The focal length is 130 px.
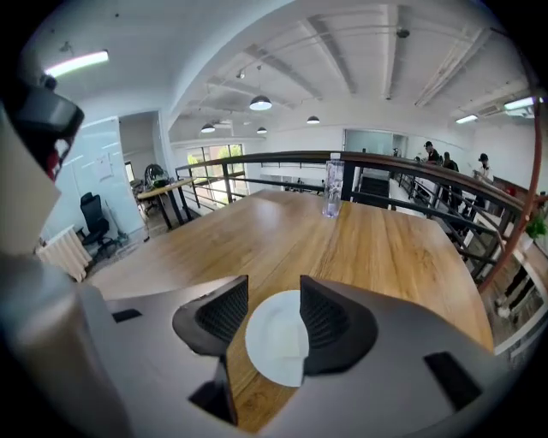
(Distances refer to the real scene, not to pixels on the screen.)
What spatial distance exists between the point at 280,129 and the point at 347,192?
673.3 centimetres

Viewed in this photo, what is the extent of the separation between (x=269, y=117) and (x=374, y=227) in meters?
7.49

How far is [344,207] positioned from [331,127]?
20.332ft

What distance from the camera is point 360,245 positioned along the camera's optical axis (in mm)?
316

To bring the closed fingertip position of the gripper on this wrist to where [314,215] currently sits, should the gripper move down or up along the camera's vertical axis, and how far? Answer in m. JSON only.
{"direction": "up", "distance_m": 0.057}

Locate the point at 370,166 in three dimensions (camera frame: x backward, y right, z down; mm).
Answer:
(-564, 508, -263)

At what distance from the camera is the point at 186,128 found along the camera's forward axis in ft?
13.22

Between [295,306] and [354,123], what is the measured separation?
664.0 centimetres

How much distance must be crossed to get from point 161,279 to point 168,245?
153 mm

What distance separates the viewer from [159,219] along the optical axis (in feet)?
9.23

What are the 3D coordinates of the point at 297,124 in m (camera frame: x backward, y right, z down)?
(-5.379, 1.141, -4.394)

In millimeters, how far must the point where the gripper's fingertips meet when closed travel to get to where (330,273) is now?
208

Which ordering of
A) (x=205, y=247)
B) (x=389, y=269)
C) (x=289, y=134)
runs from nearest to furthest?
1. (x=389, y=269)
2. (x=205, y=247)
3. (x=289, y=134)

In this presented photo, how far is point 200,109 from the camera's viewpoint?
3.89 metres

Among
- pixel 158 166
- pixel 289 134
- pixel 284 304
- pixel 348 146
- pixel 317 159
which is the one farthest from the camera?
pixel 289 134

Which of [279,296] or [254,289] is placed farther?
[254,289]

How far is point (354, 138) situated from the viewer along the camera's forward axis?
4805mm

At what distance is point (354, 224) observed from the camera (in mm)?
409

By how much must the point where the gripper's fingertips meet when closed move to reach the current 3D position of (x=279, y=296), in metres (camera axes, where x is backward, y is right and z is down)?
(-0.105, 0.018, 0.092)

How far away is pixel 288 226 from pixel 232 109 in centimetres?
636.8

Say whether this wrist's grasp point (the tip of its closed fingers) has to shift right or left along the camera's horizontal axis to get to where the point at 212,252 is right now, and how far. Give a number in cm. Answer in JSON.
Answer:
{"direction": "left", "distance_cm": 16.5}

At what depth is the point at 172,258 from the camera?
316 mm

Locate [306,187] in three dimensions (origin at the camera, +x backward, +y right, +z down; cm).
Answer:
(-86.8, 22.4, -19.7)

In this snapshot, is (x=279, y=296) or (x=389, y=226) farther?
(x=389, y=226)

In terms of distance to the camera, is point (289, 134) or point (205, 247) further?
point (289, 134)

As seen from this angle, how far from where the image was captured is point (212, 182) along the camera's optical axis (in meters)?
6.05

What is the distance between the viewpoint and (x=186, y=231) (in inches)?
17.51
